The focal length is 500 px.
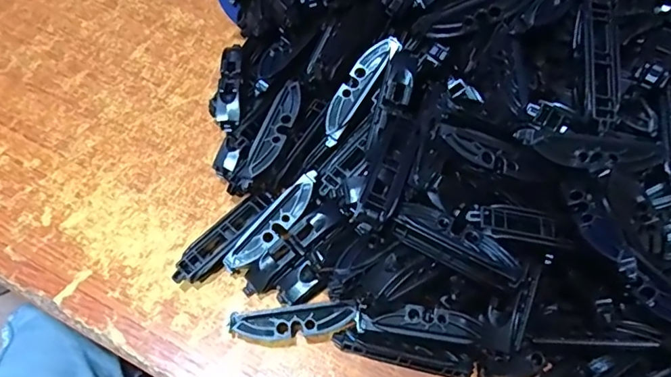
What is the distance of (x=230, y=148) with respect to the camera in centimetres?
35.2

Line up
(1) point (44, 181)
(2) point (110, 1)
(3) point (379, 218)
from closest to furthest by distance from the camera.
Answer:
(3) point (379, 218) → (1) point (44, 181) → (2) point (110, 1)

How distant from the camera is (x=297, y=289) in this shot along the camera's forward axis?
30.9 centimetres

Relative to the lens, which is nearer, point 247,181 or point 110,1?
point 247,181

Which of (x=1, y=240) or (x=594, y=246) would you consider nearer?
(x=594, y=246)

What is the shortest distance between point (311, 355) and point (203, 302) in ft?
0.249

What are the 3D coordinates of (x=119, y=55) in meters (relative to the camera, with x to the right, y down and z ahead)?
(-0.176, -0.108, 0.409)

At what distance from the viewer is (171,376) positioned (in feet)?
0.970

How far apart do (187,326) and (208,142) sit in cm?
13.6

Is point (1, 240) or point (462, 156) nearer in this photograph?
point (462, 156)

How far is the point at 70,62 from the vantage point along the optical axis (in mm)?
404

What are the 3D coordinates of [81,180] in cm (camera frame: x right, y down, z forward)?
(-17.9, -0.5, 35.4)

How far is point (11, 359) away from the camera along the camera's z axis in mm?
478

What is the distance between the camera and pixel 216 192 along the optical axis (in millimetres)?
355

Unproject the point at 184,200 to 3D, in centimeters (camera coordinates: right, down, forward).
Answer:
(-10.5, 0.9, 35.1)

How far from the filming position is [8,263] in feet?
1.058

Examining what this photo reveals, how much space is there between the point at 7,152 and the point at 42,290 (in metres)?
0.113

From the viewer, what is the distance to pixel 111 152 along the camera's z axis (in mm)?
365

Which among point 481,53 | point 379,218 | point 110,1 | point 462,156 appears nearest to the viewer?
point 379,218

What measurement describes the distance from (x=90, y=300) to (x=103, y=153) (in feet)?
0.362

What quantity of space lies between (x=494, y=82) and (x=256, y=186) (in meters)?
0.161

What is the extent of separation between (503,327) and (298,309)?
116 millimetres

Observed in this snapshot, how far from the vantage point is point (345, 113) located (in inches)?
12.95
